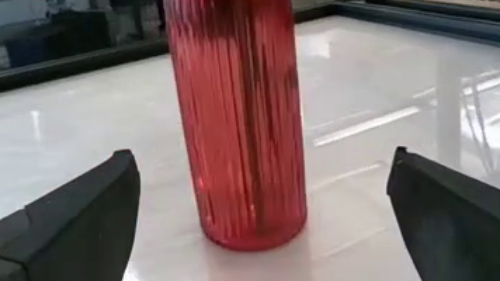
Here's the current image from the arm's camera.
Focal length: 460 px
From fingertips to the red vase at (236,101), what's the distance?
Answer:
2.7 inches in a straight line.
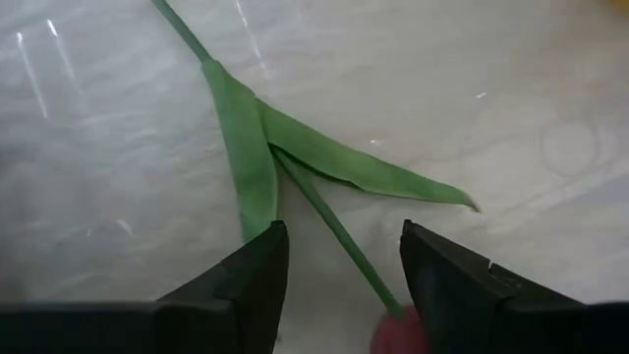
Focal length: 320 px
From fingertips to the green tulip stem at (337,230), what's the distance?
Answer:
0.7 inches in a straight line.
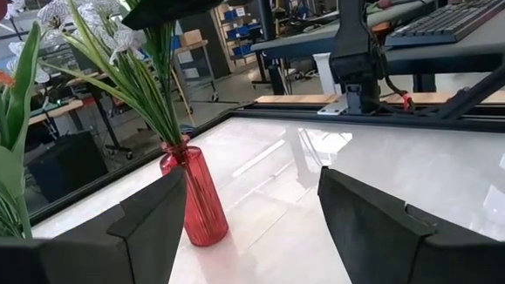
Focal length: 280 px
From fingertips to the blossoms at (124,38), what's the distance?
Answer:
8.1 inches in a straight line.
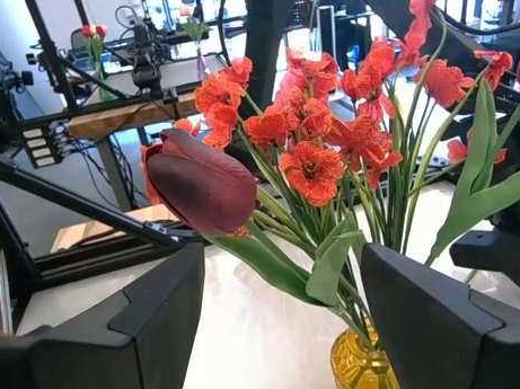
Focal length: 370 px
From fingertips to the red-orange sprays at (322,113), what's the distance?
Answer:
4.3 inches in a straight line.
